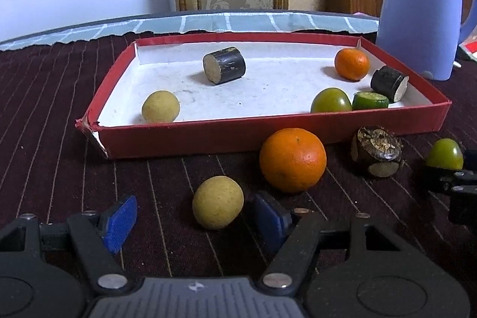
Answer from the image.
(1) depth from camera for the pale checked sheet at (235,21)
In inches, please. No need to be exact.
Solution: 20
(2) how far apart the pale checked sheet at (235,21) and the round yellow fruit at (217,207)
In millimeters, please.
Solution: 457
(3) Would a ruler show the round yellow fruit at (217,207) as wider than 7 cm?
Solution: nope
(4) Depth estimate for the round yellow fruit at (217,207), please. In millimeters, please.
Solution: 143
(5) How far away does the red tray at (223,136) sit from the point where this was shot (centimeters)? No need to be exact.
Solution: 19
